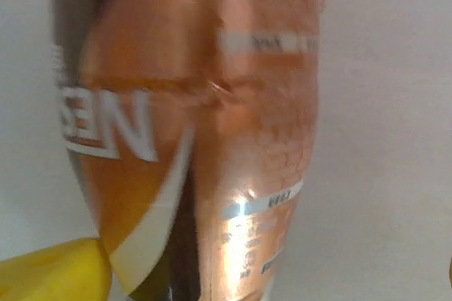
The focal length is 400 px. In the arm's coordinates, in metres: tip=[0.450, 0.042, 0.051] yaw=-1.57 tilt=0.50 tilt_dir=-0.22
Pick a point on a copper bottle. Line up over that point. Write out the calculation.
Copper bottle: pixel (186, 121)
Where the gripper would land: (267, 224)
Offset right in the picture ≈ -0.019 m
Offset up in the picture ≈ 0.032 m
Picture right, in the arm's axes = (cos(yaw), sin(yaw)) = (cos(-1.57), sin(-1.57)) = (0.001, -1.000)
Picture up, in the arm's axes = (-sin(yaw), cos(yaw)) = (1.000, 0.001)
Move = offset right · picture right + offset up · picture up = -0.019 · (0.001, -1.000) + 0.032 · (1.000, 0.001) = (0.032, 0.019) m
New position = tip + move = (0.450, 0.042) + (0.032, 0.019) = (0.482, 0.061) m
Length of the move = √(0.032² + 0.019²) = 0.037 m
Lined up before moving (within 0.02 m)? 0.037 ≥ 0.02, so no
